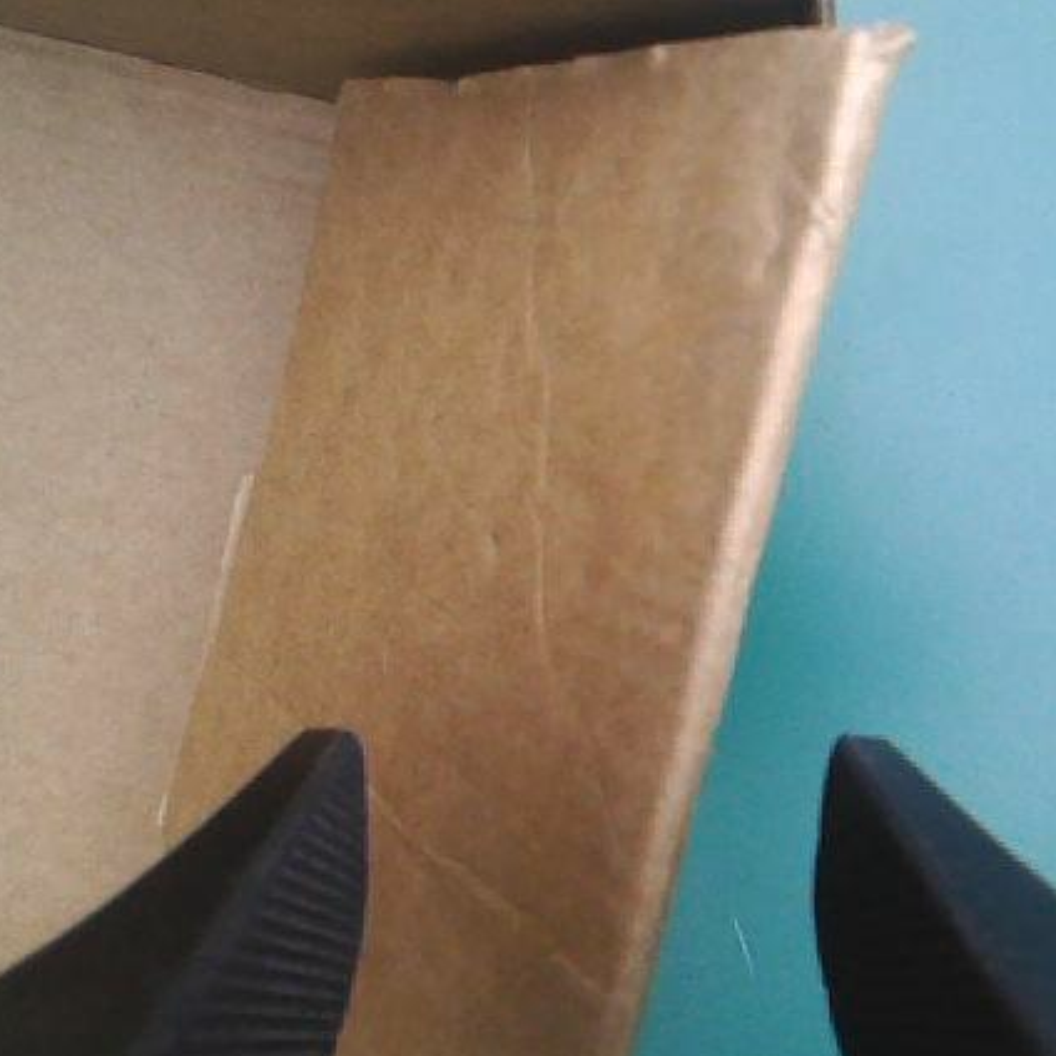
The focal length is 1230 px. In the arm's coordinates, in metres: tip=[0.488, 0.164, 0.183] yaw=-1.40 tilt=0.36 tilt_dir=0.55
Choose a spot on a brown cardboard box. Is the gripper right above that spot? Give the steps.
Brown cardboard box: at (68, 449)
Where the gripper would land: (656, 672)
Error right in the picture ≈ -0.103 m
Error up in the picture ≈ 0.036 m
Picture right, in the arm's axes = (cos(yaw), sin(yaw)) = (cos(-1.40), sin(-1.40)) = (0.170, -0.985)
Picture up, in the arm's axes = (-sin(yaw), cos(yaw)) = (0.985, 0.170)
Move = error right × picture right + error up × picture up = -0.103 × (0.170, -0.985) + 0.036 × (0.985, 0.170) = (0.018, 0.108) m
Target = tip + move = (0.488, 0.164) + (0.018, 0.108) = (0.506, 0.272) m
Distance to move = √(0.018² + 0.108²) = 0.109 m
Lined up (within 0.02 m)? 0.109 ≥ 0.02, so no
